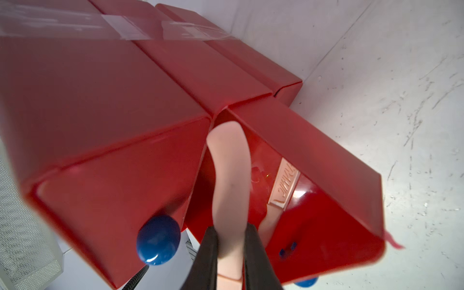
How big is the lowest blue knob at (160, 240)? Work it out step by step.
Physical span: about 2.9 cm
Opposite edges: (136, 240), (179, 240)
Span in pixels = 179 - 136 = 43 px
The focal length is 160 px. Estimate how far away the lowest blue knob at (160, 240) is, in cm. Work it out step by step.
Distance from the camera = focal length * physical span / span in pixels = 160 * 2.9 / 43 = 10.8 cm
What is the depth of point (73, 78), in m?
0.07
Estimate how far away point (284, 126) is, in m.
0.11
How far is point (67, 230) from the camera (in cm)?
6.3
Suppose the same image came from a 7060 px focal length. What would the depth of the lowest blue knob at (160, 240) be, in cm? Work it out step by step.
Distance from the camera = focal length * physical span / span in pixels = 7060 * 2.9 / 43 = 476.1 cm
